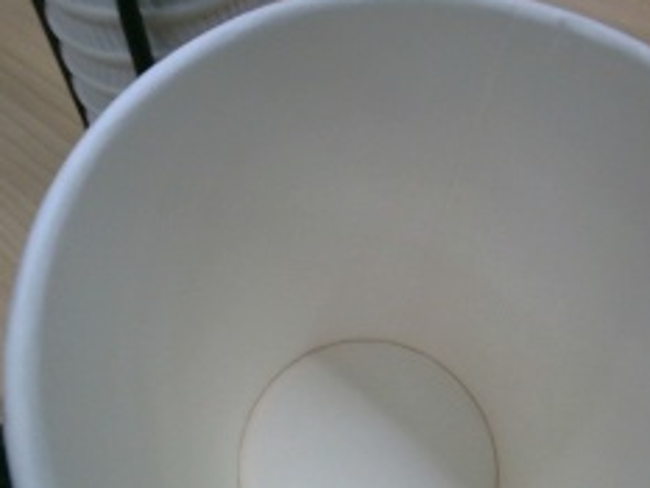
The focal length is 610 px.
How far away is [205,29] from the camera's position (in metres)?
0.194

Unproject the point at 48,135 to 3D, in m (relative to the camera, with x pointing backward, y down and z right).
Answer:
(-0.308, -0.054, -0.137)

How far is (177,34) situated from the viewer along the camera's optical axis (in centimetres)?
19.2

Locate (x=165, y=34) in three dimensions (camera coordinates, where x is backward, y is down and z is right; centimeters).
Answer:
(-19.1, -6.4, -4.8)

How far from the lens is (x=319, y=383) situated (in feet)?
0.389

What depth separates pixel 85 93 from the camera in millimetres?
224

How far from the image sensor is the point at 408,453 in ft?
0.363

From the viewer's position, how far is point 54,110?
1.052 ft

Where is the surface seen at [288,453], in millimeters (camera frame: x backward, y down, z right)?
(-111, 39, -7)

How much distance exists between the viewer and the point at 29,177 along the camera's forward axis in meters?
0.290

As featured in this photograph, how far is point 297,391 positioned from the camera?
0.117 meters

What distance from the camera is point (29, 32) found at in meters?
0.365
